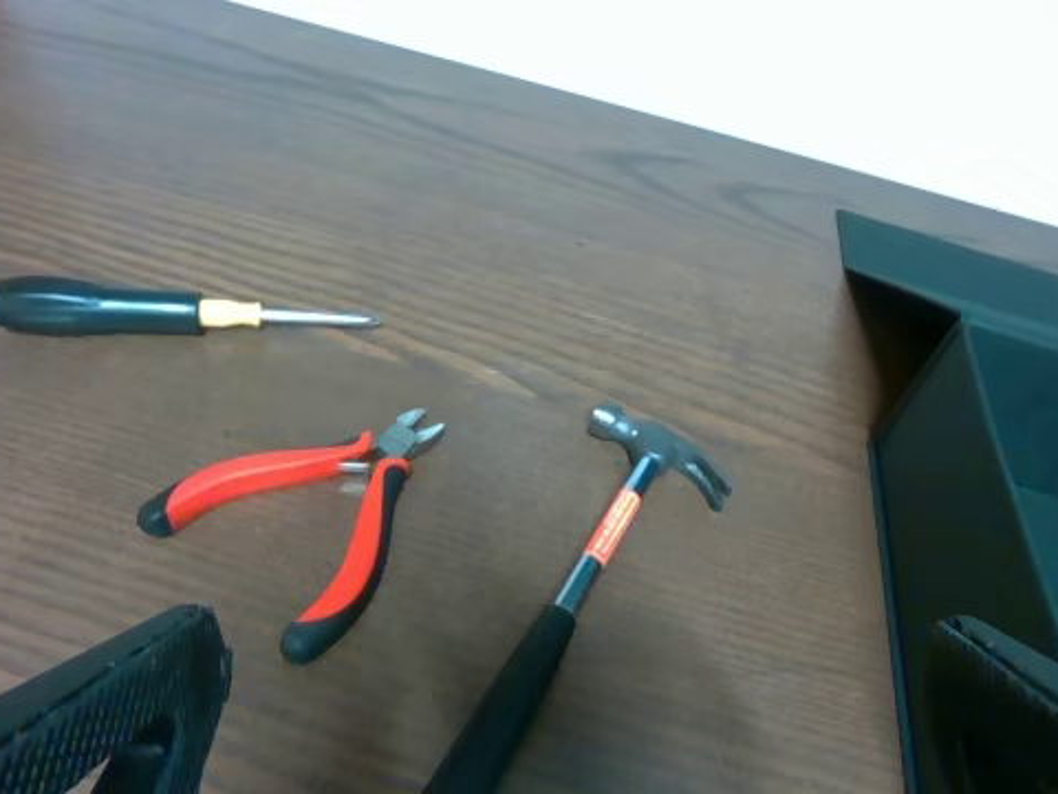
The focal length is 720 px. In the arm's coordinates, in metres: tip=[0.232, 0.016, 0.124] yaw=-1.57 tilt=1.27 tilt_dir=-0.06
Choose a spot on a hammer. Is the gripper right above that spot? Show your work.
Hammer: at (657, 451)
Spot straight below the gripper: below the picture
Offset right in the picture ≈ 0.060 m
Offset up in the picture ≈ 0.156 m
Picture right, in the arm's axes = (cos(yaw), sin(yaw)) = (cos(-1.57), sin(-1.57)) = (0.001, -1.000)
Picture up, in the arm's axes = (-sin(yaw), cos(yaw)) = (1.000, 0.001)
Move = offset right · picture right + offset up · picture up = 0.060 · (0.001, -1.000) + 0.156 · (1.000, 0.001) = (0.156, -0.060) m
New position = tip + move = (0.232, 0.016) + (0.156, -0.060) = (0.388, -0.044) m
Distance to move = √(0.156² + (-0.060)²) = 0.167 m
Lined up (within 0.02 m)? 0.167 ≥ 0.02, so no
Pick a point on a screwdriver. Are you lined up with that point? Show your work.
Screwdriver: at (36, 305)
Spot straight below the gripper: below the picture
Offset right in the picture ≈ -0.193 m
Offset up in the picture ≈ 0.180 m
Picture right, in the arm's axes = (cos(yaw), sin(yaw)) = (cos(-1.57), sin(-1.57)) = (0.001, -1.000)
Picture up, in the arm's axes = (-sin(yaw), cos(yaw)) = (1.000, 0.001)
Move = offset right · picture right + offset up · picture up = -0.193 · (0.001, -1.000) + 0.180 · (1.000, 0.001) = (0.180, 0.193) m
New position = tip + move = (0.232, 0.016) + (0.180, 0.193) = (0.412, 0.209) m
Distance to move = √(0.180² + 0.193²) = 0.264 m
Lined up (within 0.02 m)? 0.264 ≥ 0.02, so no
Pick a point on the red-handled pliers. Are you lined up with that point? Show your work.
Red-handled pliers: at (247, 475)
Spot straight below the gripper: below the picture
Offset right in the picture ≈ -0.093 m
Offset up in the picture ≈ 0.118 m
Picture right, in the arm's axes = (cos(yaw), sin(yaw)) = (cos(-1.57), sin(-1.57)) = (0.001, -1.000)
Picture up, in the arm's axes = (-sin(yaw), cos(yaw)) = (1.000, 0.001)
Move = offset right · picture right + offset up · picture up = -0.093 · (0.001, -1.000) + 0.118 · (1.000, 0.001) = (0.118, 0.093) m
New position = tip + move = (0.232, 0.016) + (0.118, 0.093) = (0.350, 0.109) m
Distance to move = √(0.118² + 0.093²) = 0.150 m
Lined up (within 0.02 m)? 0.150 ≥ 0.02, so no
